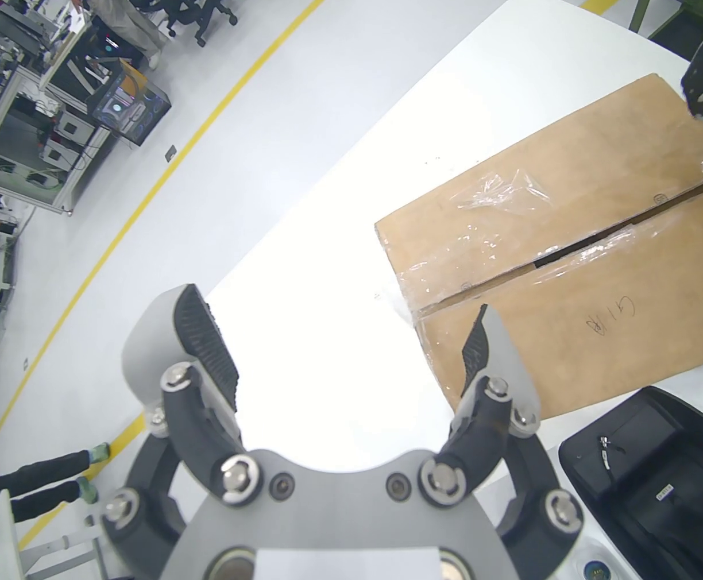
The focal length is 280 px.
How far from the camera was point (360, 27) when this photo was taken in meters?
1.476

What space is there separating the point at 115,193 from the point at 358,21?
7.699 feet

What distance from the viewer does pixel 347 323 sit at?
49.2 centimetres

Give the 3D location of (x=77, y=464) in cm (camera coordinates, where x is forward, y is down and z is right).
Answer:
(152.5, 110.5, -172.8)

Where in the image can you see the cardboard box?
[560, 246]

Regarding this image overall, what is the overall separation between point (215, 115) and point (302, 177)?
1.057 m

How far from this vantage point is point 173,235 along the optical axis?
1.773 metres

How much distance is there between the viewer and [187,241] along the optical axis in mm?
1699

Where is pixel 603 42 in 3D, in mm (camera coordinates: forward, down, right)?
(396, -401, 409)

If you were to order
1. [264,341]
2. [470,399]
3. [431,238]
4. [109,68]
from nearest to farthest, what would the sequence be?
[470,399], [431,238], [264,341], [109,68]

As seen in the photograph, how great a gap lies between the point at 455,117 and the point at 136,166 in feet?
8.962

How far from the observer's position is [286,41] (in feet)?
5.639

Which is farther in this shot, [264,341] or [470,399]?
[264,341]

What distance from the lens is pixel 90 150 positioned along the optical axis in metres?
2.358

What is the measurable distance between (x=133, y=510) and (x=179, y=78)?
126.81 inches

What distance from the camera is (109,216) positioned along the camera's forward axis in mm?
2210

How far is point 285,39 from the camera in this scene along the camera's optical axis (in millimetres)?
1726

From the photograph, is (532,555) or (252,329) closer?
(532,555)
